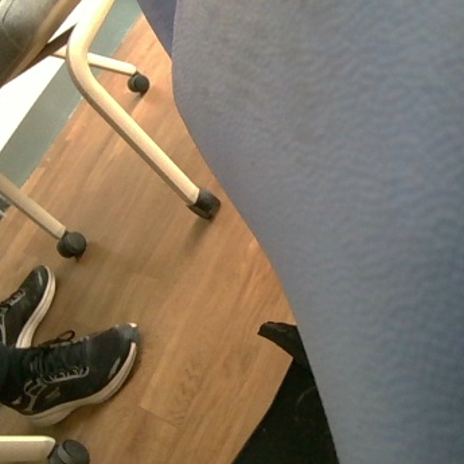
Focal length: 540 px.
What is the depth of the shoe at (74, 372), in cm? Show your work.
True size ≈ 20.1 cm
Edge pixels: (17, 395), (136, 348)
Size in the image = √((136 − 17)² + (395 − 348)²) = 128 px
Distance from the camera = focal length × true size / size in the image = 540 × 20.1 / 128 = 84.8 cm
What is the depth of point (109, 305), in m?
1.003
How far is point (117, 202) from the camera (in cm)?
120.3
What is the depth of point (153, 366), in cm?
85.4
